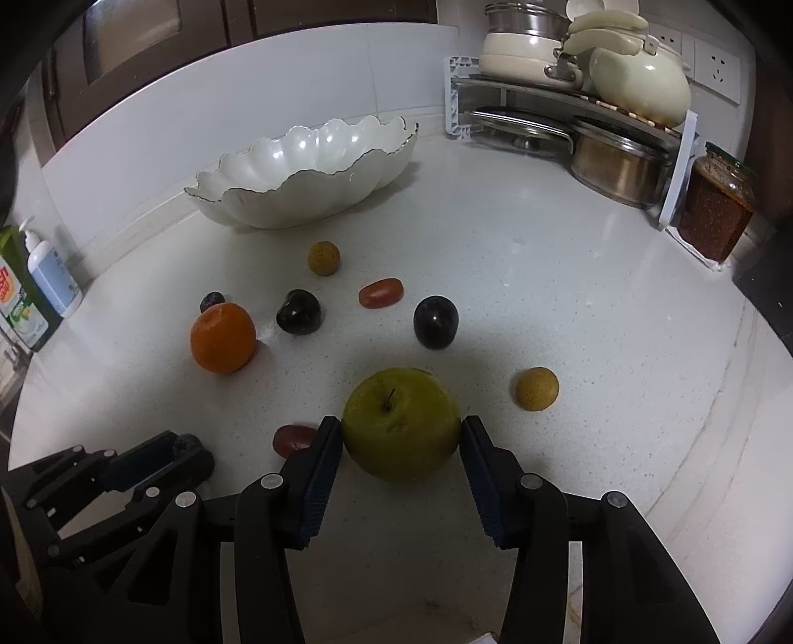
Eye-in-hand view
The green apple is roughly 41 mm across.
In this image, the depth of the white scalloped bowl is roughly 207 mm.
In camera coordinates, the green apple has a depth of 95 mm.
